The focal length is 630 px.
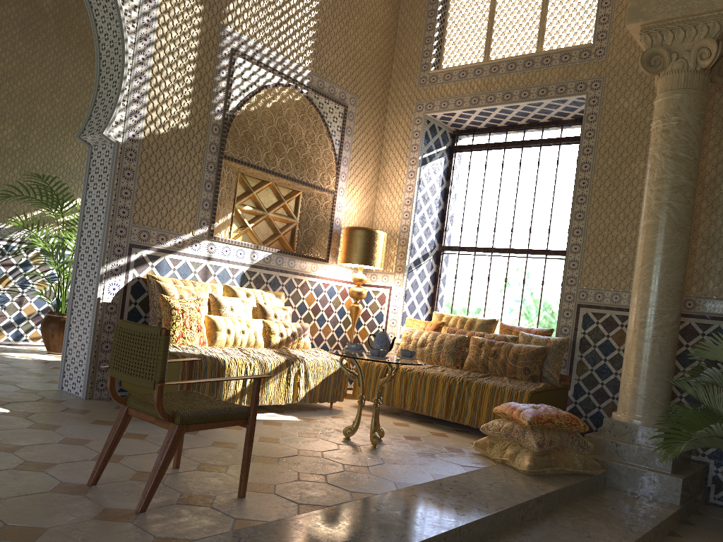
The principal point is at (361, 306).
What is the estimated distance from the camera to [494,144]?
11.0 metres

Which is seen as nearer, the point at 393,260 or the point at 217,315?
the point at 217,315

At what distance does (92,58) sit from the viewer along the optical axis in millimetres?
12248

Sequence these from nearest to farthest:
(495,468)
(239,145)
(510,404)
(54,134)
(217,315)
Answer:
(495,468) < (510,404) < (217,315) < (239,145) < (54,134)

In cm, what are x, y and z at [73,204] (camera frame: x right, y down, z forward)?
(-564, -199, 1222)

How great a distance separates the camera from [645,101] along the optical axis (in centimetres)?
853

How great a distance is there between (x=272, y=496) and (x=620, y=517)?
3.45 metres

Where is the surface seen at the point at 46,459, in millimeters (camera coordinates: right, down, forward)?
(-2488, 1218, 4945)

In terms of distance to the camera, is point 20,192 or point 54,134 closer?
point 20,192

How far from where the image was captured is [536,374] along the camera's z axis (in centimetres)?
845

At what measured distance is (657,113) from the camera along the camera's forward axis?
24.9ft

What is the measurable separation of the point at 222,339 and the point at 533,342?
4.25 meters

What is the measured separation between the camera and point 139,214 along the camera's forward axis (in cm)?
781

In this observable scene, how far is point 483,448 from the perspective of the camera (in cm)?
710

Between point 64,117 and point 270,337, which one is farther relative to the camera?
point 64,117

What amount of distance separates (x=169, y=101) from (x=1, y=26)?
5392 mm

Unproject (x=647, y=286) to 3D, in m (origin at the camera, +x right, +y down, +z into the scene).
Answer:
(3.40, -0.23, 7.45)

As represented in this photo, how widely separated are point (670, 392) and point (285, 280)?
5.61 m

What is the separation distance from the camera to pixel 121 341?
442 cm

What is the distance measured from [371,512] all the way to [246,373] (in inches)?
134

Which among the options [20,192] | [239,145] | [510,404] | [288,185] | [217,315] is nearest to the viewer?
[510,404]

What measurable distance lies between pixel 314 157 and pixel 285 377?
385 centimetres

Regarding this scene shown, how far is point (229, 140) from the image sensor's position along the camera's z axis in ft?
28.7
